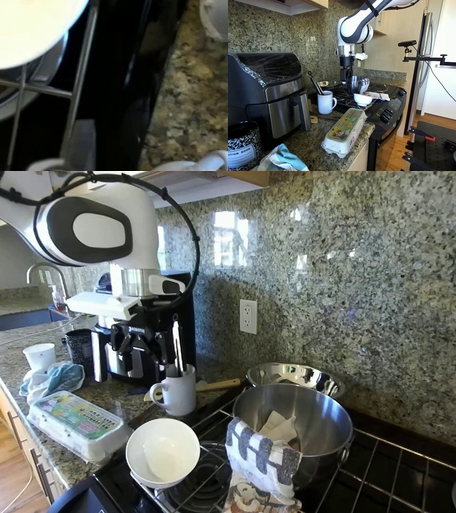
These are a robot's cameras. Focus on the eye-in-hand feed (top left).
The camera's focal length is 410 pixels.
Judging from the image, how far is the granite counter seen at (194, 105) from pixel (206, 115)?
About 1.3 centimetres apart.
Quick one: depth of the granite counter seen at (194, 105)?
About 33.2 centimetres.
From this vantage point, how far off is pixel (128, 112)?
32.8 centimetres, roughly.
I need to know: is pixel (11, 115) over 20 centimetres from the camera?
Yep
what depth is pixel (153, 25) at
Looks like 30.7 centimetres.
From where this photo was taken, how far away is pixel (206, 115)?
Somewhere near 33.4 centimetres.
